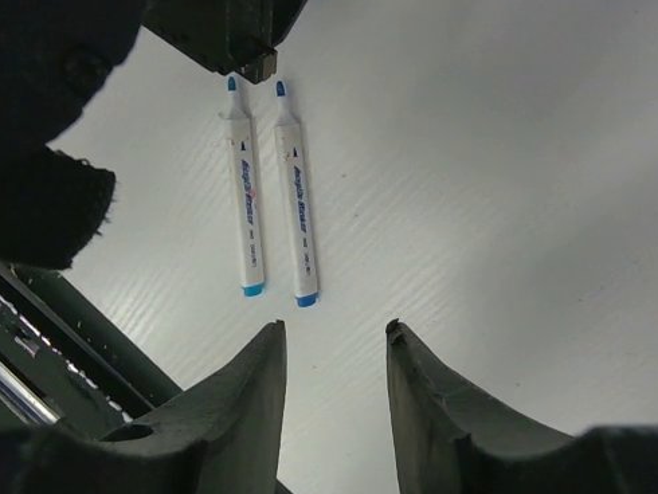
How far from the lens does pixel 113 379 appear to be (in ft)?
1.134

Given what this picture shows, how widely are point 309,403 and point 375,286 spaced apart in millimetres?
84

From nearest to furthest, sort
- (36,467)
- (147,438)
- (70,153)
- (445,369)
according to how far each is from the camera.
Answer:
(36,467) < (147,438) < (445,369) < (70,153)

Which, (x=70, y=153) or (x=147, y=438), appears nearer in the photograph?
(x=147, y=438)

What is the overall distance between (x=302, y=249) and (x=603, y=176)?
14.2cm

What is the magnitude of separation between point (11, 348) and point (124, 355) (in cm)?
8.5

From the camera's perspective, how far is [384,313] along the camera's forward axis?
0.269 metres

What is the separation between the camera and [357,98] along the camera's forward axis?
245 millimetres

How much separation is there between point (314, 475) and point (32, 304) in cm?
21.7

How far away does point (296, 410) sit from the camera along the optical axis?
0.302 meters

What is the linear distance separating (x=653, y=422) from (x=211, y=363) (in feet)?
0.777

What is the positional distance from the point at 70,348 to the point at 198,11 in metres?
0.272

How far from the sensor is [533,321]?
0.248m

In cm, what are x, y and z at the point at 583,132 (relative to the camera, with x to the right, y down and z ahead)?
(10.8, -4.9, 22.1)

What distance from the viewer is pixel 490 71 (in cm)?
22.5

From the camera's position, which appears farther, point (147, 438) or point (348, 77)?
point (348, 77)

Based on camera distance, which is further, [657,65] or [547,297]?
[547,297]

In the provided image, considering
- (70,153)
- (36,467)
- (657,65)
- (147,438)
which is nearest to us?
(36,467)

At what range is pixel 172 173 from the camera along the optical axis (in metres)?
0.285

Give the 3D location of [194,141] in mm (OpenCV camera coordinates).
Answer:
(-70, -54, 276)

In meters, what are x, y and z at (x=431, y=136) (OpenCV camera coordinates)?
(0.047, -0.050, 0.240)

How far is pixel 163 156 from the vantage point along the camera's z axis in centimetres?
28.4

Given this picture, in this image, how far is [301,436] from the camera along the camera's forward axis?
30.6 cm
